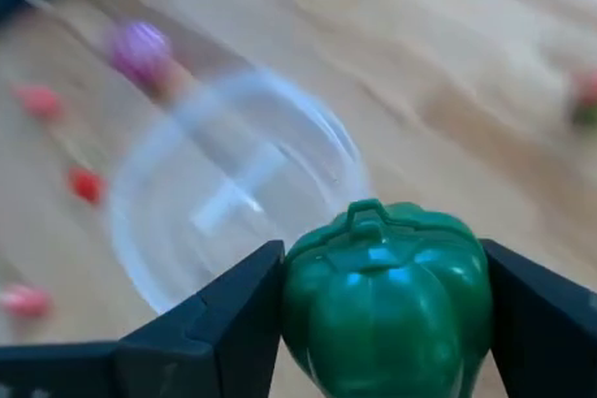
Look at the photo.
If the small dark red round fruit at (83, 180) and the green pepper at (386, 301) were packed in a box in reverse order from how the photo shows them, which side would the small dark red round fruit at (83, 180) be on, left or right?
=> Right
If the picture were rotated 90 degrees clockwise, would the green pepper at (386, 301) appear above or below the small dark red round fruit at (83, 180)?
=> Below
Assuming they are the same real size, which would fill more of this camera's frame, the green pepper at (386, 301) or the small dark red round fruit at (83, 180)?
=> The green pepper
If a ripple spread out evenly in all directions from the camera, which object would it pass second, the green pepper at (386, 301) or the small dark red round fruit at (83, 180)?
=> The small dark red round fruit
If the photo is cropped starting at the upper edge, would the small dark red round fruit at (83, 180) be removed before the green pepper at (386, 301)?
=> Yes
